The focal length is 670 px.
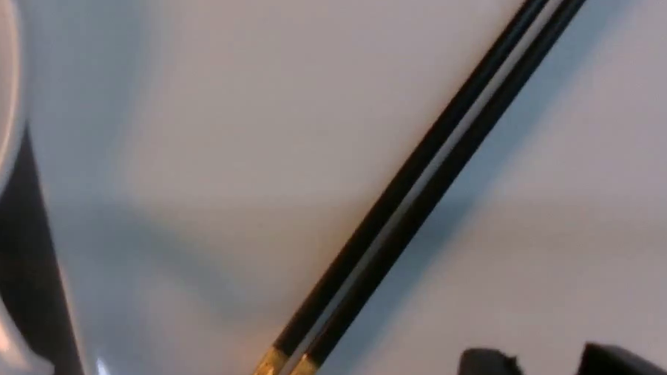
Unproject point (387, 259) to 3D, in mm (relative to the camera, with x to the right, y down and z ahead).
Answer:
(17, 22, 208)

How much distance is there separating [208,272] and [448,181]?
82 millimetres

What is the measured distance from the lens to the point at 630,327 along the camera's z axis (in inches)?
7.97

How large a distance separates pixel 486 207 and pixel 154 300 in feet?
0.368

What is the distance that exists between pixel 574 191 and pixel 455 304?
0.048 metres

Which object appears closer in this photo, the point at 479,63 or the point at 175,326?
the point at 479,63

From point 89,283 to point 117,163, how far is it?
43mm

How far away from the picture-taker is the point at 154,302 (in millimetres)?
222

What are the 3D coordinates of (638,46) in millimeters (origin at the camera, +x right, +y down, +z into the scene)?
(82, -38, 190)

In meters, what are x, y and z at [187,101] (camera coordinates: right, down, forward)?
(-0.046, -0.027, 0.209)

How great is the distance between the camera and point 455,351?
21.2cm

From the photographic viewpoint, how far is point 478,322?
20.9cm

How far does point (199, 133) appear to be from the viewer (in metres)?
0.210

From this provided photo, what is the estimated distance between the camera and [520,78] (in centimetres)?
19.5

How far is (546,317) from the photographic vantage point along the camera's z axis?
0.205 metres

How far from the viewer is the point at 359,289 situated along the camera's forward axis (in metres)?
0.210

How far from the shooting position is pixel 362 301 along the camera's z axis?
0.691ft

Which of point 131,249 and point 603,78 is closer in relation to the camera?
point 603,78

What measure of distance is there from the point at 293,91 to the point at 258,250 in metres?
0.052

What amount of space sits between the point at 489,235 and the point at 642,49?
6.5 cm
